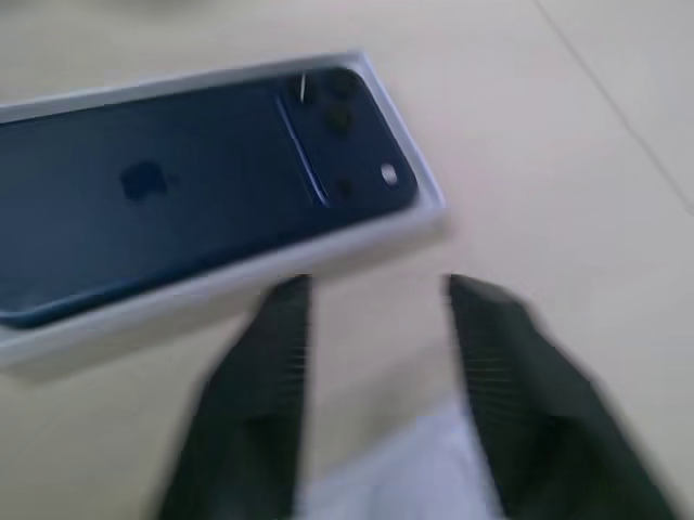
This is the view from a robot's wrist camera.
Query: Compute the depth of point (483,340) in camera coordinates. Roughly is fine. Reply in plain English.
Result: In camera coordinates, point (483,340) has a depth of 8 centimetres.
Query: Quick one: depth of point (308,153)? Roughly is fine. Reply in plain English.
Result: The depth of point (308,153) is 18 centimetres.
Query: Which object, point (337,96) or point (479,330), has more distance to the camera? Reply in plain English.
Result: As for point (337,96) and point (479,330), the farther away is point (337,96).
Query: Distance, point (479,330) to point (360,135)? Roughly is fine. Reply in plain English.
Result: The estimated distance from point (360,135) to point (479,330) is 13 centimetres.
Query: From this vantage point, how far off is point (360,135)? Roughly is fine. Reply in plain English.
Result: Looking through the camera, point (360,135) is about 19 centimetres away.
Query: Which is more close to camera, point (606,413) or point (339,241)? Reply in plain English.
Result: Point (606,413) and point (339,241) differ in depth, and the closer of them is point (606,413).
Query: From point (483,340), how far is point (339,241)? Roughly is fine. Reply in plain English.
Result: Measured point to point, point (483,340) and point (339,241) are 10 centimetres apart.
